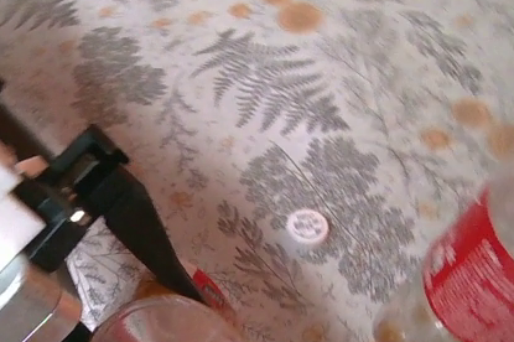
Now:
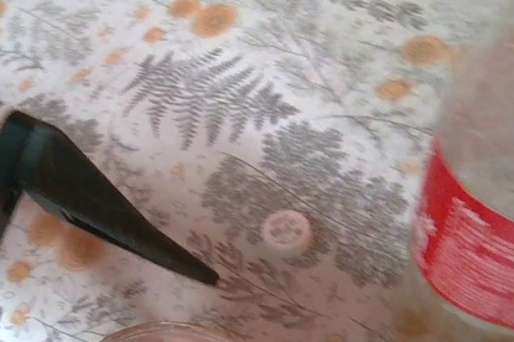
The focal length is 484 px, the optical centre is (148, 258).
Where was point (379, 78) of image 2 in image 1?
[426, 125]
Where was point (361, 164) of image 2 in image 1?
[386, 192]
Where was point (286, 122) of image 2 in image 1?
[335, 134]
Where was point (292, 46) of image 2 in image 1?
[362, 68]
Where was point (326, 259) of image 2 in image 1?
[332, 262]
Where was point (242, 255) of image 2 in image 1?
[262, 235]
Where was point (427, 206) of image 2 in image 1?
[455, 240]
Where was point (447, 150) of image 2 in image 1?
[493, 201]
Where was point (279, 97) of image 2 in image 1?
[336, 110]
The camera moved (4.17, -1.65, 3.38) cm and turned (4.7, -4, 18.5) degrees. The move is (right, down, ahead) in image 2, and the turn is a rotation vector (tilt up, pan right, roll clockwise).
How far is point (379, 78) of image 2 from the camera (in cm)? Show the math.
Same point in image 1: (426, 125)
Lens distortion: small
Corrected for the turn = (426, 125) rotated by (-4.7, 4, -18.5) degrees = (412, 75)
Parallax in x = 412 - 379 = 33 px
Pixels from centre = 412 - 148 = 264 px
Depth = (focal length · move right - pixels from centre · move ahead) / parallax = (484 · 4.17 - 264 · 3.38) / 33 = (2018.28 - 892.32) / 33 = 1125.96 / 33 = 34.1 cm
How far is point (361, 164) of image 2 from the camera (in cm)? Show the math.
Same point in image 1: (386, 192)
Lens distortion: small
Corrected for the turn = (386, 192) rotated by (-4.7, 4, -18.5) degrees = (397, 151)
Parallax in x = 397 - 361 = 36 px
Pixels from centre = 397 - 148 = 249 px
Depth = (focal length · move right - pixels from centre · move ahead) / parallax = (484 · 4.17 - 249 · 3.38) / 36 = (2018.28 - 841.62) / 36 = 1176.66 / 36 = 32.7 cm
